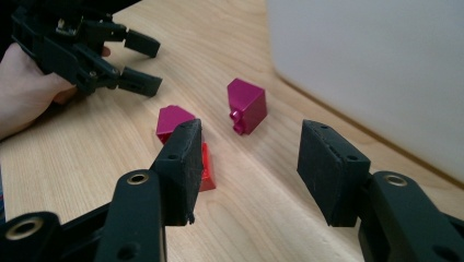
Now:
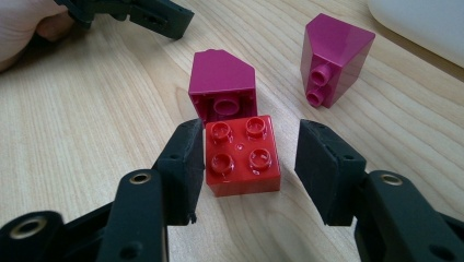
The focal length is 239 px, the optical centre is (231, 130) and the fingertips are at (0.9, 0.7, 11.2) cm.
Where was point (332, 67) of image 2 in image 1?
[239, 110]
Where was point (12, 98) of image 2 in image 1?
[34, 148]
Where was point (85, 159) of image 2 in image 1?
[91, 184]
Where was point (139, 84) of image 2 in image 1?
[126, 130]
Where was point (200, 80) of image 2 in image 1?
[164, 125]
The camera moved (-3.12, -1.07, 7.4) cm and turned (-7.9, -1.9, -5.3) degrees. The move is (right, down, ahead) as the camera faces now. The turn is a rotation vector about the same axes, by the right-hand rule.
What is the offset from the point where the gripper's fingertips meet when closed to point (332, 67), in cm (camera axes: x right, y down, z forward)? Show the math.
Same point in image 1: (239, 110)
Lens distortion: small
With the camera's turn undone = (239, 110) rotated by (7.9, 1.9, 5.3) degrees = (251, 77)
Parallax in x = 251 − 332 = -81 px
Pixels from centre = 251 − 231 = 20 px
Depth = (focal length × move right − pixels from centre × move ahead) / parallax = (239 × (-3.12) − 20 × 7.4) / (-81) = (-745.68 − 148) / (-81) = -893.68 / (-81) = 11.0 cm
Right of the camera = (x − centre x) × depth / focal length = (332 − 231) × 11.0 / 239 = 4.6 cm
Down from the camera = (y − centre y) × depth / focal length = (67 − 130) × 11.0 / 239 = -2.9 cm
From the fingertips = (right, down, depth) − fingertips = (4.6, -2.9, 11.0) − (0.9, 0.7, 11.2) = (3.7, -3.6, -0.2) cm
Between the fingers? no
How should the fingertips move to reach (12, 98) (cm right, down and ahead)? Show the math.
Same point in image 1: (34, 148)
Lens distortion: small
With the camera's turn undone = (34, 148) rotated by (7.9, 1.9, 5.3) degrees = (47, 97)
Parallax in x = 47 − 12 = 35 px
Pixels from centre = 47 − 231 = -184 px
Depth = (focal length × move right − pixels from centre × move ahead) / parallax = (239 × (-3.12) − (-184) × 7.4) / 35 = (-745.68 − (-1361.6)) / 35 = 615.92 / 35 = 17.6 cm
Right of the camera ≈ -16.3 cm
Down from the camera ≈ -2.4 cm
From the fingertips = (right, down, depth) − fingertips = (-16.3, -2.4, 17.6) − (0.9, 0.7, 11.2) = (-17.2, -3.1, 6.4) cm
Between the fingers? no
